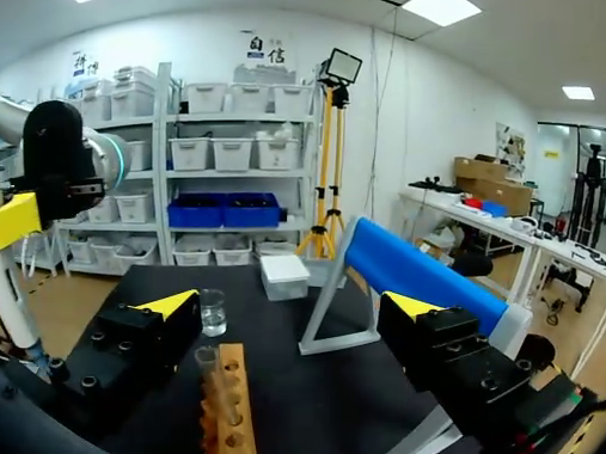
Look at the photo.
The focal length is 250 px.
**Question:** Give the depth of the spot at pixel column 207, row 240 relative to the camera.
**Answer:** 6.9 ft.

**Question:** Give the depth of the spot at pixel column 250, row 164 relative to the camera.
**Answer:** 5.9 ft.

**Question:** Give the depth of the spot at pixel column 342, row 40 relative to the camera.
**Answer:** 6.9 ft.

**Question:** Give the depth of the spot at pixel column 392, row 79 relative to the camera.
**Answer:** 7.8 ft.

